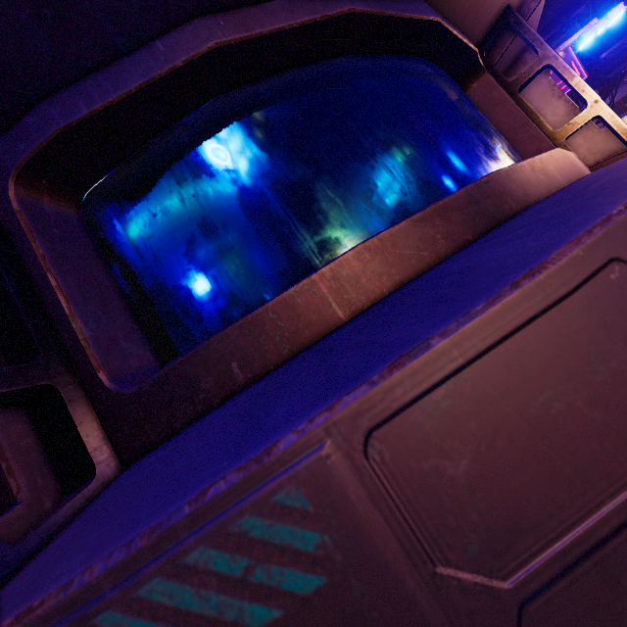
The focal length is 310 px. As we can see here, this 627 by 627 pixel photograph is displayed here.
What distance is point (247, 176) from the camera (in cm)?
139

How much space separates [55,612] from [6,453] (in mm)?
845

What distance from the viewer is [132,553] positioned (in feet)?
1.50

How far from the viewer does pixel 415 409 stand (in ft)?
1.58

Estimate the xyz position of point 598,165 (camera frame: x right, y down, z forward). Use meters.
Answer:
(2.31, -1.21, 2.55)

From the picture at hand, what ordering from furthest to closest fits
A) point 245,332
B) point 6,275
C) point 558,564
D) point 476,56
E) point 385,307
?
point 476,56
point 6,275
point 245,332
point 385,307
point 558,564

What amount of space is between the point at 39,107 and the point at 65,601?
1.62 metres

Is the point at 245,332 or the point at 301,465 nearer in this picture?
the point at 301,465

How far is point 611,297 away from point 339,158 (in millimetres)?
1204

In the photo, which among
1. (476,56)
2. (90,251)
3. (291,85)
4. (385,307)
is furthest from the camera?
(476,56)

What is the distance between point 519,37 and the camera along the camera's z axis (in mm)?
2760

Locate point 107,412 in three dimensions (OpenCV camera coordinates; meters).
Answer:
(-0.71, 0.34, 1.08)

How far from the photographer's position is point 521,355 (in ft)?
1.62

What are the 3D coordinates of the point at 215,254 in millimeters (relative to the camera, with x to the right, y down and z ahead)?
(-424, -255, 1349)

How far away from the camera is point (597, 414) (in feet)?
1.56

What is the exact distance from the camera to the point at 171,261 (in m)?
1.38

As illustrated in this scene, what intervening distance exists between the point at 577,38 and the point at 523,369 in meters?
7.78

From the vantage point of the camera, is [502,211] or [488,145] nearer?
[502,211]

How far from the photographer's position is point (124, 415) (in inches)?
42.0

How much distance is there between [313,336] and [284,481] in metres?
0.60

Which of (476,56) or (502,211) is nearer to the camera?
(502,211)

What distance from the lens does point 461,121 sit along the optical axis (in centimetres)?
183

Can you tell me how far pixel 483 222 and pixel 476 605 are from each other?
1.17 metres
